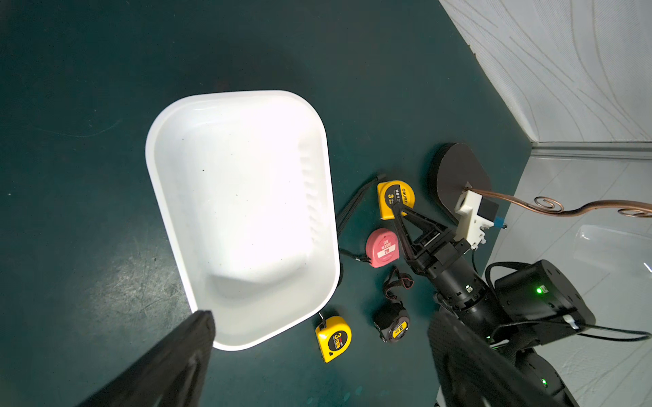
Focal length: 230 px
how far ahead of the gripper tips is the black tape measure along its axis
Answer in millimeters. approximately 210 millimetres
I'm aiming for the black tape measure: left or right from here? right
